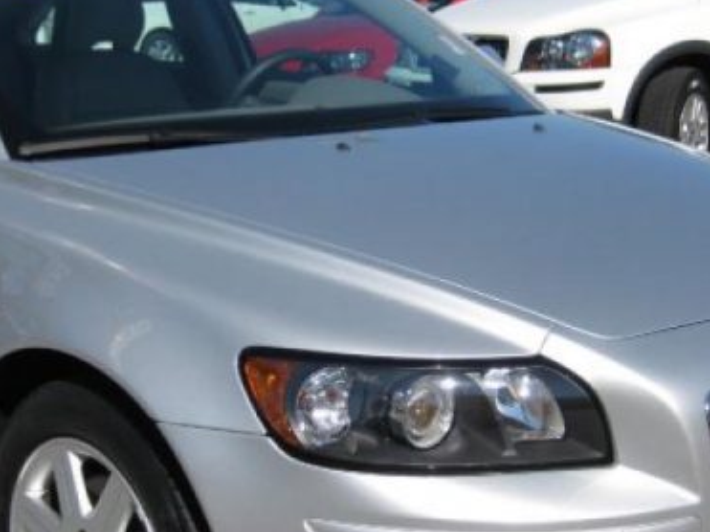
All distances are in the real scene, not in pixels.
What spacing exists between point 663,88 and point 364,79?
18.4 feet

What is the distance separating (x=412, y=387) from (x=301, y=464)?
223mm

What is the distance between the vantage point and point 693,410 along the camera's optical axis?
2.71 metres

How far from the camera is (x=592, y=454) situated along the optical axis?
2.70 meters

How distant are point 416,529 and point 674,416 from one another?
0.47m

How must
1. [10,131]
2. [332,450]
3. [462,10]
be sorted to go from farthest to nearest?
1. [462,10]
2. [10,131]
3. [332,450]

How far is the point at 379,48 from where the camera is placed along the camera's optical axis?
429 centimetres

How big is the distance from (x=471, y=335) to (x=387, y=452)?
0.24 metres

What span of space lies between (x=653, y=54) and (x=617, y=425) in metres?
6.83

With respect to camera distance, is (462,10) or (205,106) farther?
(462,10)

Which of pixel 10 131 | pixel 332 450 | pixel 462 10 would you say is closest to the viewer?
pixel 332 450

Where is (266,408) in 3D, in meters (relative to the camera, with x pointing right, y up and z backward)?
(-0.15, -0.24, -2.67)

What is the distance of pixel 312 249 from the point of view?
2896mm

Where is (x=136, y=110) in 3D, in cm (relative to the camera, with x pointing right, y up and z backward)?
(-49, 35, -364)

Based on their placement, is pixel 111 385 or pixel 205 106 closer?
pixel 111 385

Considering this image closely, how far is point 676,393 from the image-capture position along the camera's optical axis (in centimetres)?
270

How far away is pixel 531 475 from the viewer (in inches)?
105

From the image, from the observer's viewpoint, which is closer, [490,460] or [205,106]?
[490,460]

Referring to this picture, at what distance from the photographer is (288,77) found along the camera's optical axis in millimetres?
3943

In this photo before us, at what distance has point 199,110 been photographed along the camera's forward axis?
146 inches

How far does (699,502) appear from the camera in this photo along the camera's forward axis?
2722mm

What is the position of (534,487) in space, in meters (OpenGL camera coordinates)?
(0.29, -0.36, -2.65)

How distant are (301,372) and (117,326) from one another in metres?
0.38
